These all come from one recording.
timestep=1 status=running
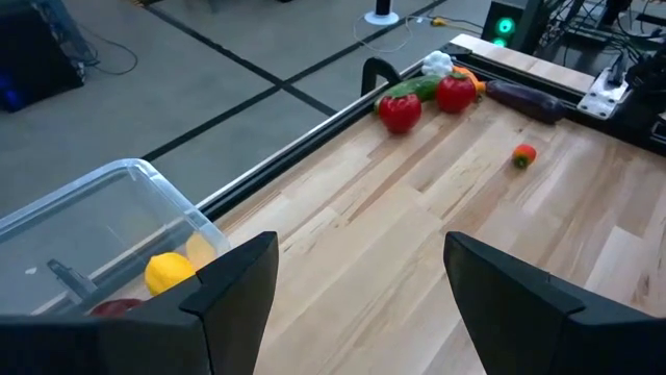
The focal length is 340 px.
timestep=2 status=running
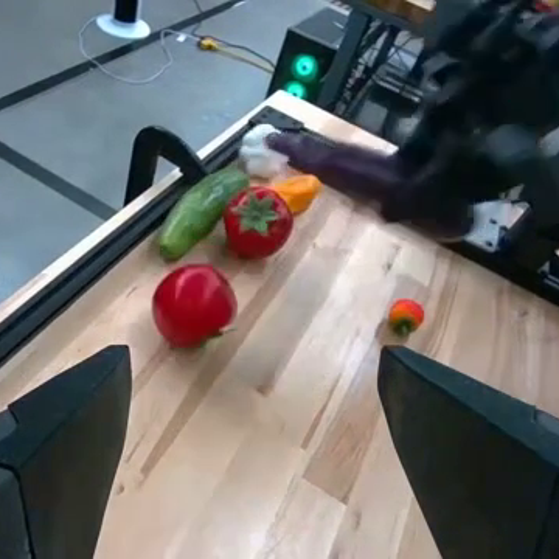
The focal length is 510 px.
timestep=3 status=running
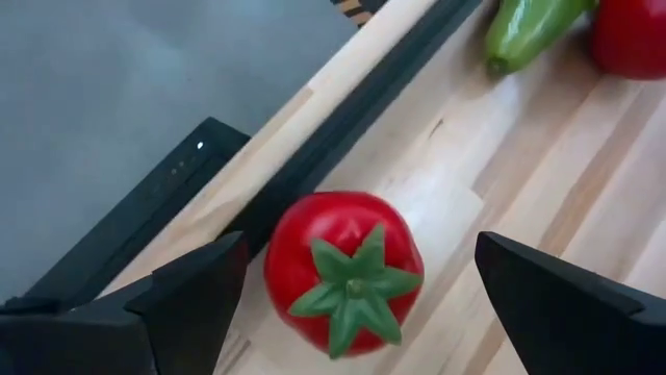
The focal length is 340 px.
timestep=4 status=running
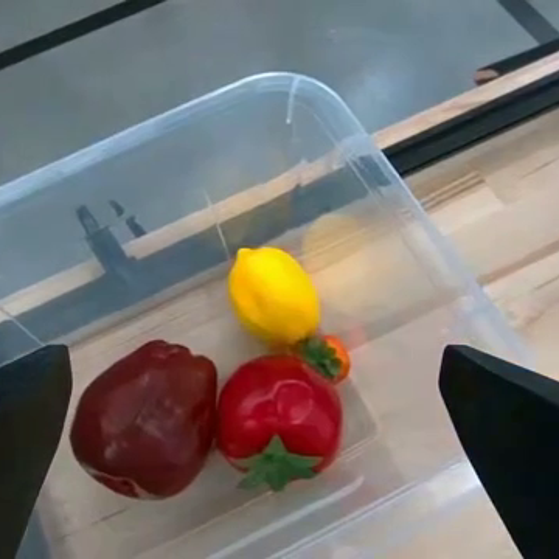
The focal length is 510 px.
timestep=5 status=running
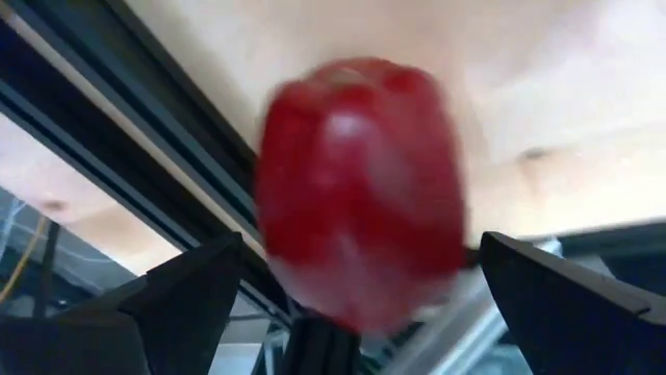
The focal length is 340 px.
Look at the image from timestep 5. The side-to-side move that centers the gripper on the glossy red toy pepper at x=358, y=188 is 0.4 cm to the left.
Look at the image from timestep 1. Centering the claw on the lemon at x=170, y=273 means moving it 19.0 cm to the left and 15.4 cm down.
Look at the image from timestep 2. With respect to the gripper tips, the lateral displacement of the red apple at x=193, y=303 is 2.9 cm to the left.
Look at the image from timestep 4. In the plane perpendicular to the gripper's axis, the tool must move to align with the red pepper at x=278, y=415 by 2.2 cm to the right and 9.6 cm down.
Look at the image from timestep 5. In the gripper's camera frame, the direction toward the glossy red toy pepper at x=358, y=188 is up.
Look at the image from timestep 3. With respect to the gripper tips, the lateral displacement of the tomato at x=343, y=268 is 0.7 cm to the left.
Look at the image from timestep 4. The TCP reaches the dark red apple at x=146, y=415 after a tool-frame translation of 4.6 cm to the left, 9.7 cm down and 12.5 cm forward.
